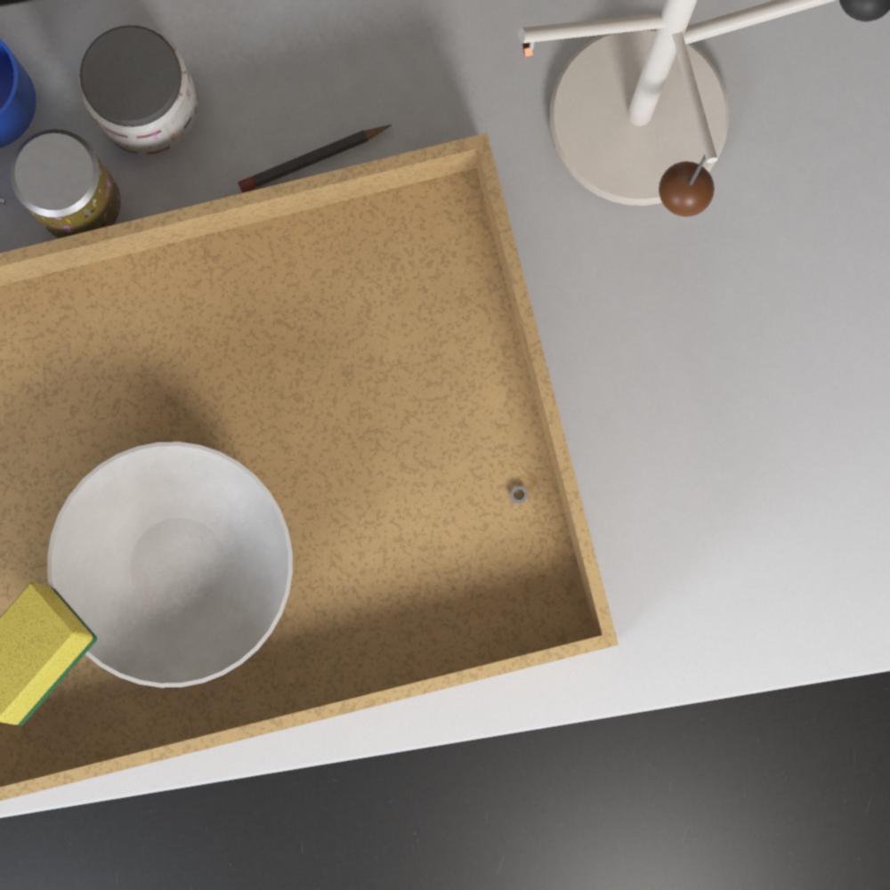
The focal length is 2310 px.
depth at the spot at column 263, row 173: 1.82 m
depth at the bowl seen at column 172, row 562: 1.80 m
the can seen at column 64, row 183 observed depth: 1.71 m
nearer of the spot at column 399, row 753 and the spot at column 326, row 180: the spot at column 326, row 180
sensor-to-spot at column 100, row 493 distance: 1.77 m
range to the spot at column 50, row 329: 1.82 m
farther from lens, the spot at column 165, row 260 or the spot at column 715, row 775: the spot at column 715, row 775
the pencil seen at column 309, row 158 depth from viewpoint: 1.82 m
